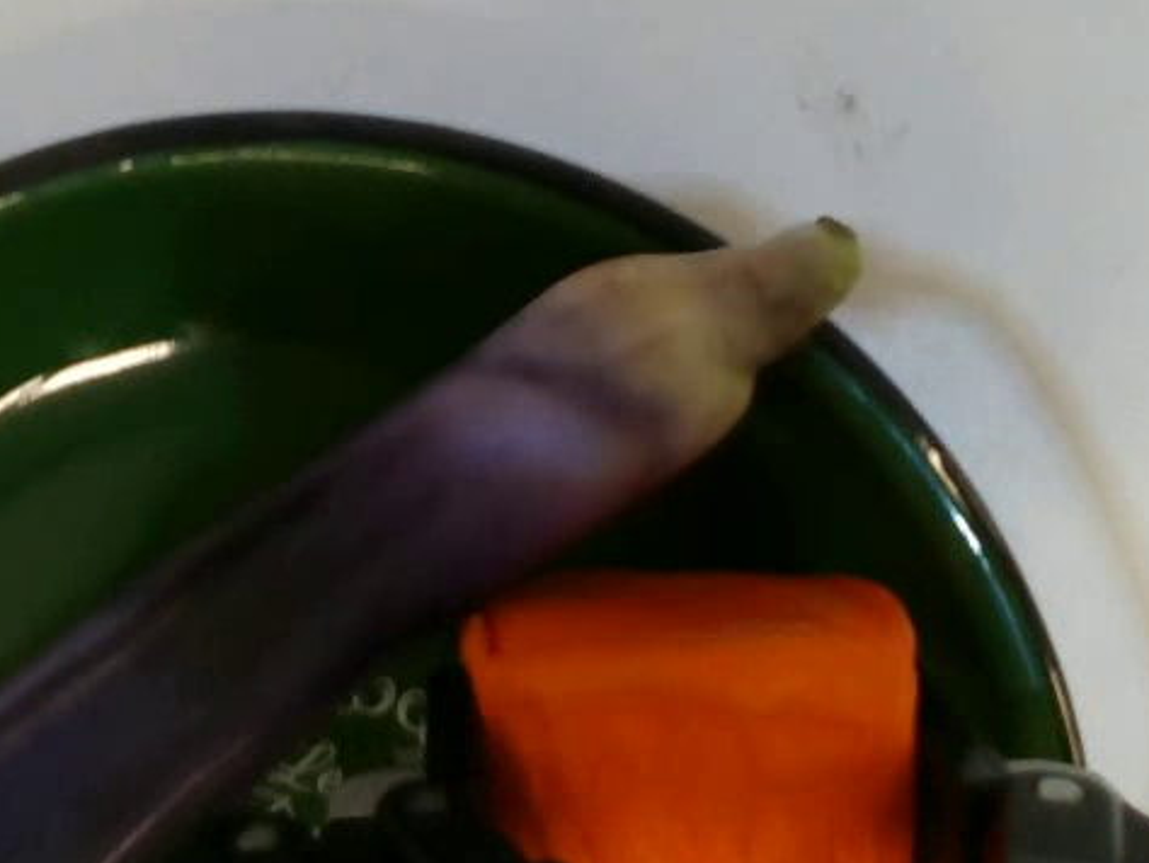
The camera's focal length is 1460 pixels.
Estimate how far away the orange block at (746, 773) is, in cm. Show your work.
True span ≈ 4.6 cm
Opposite edges: (488, 773), (915, 773)
Span in pixels = 915 − 488 = 427 px
Distance from the camera = focal length × true span ÷ span in pixels = 1460 × 4.6 ÷ 427 = 15.7 cm
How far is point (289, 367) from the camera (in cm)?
23.4
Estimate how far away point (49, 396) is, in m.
0.232
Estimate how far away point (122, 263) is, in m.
0.217
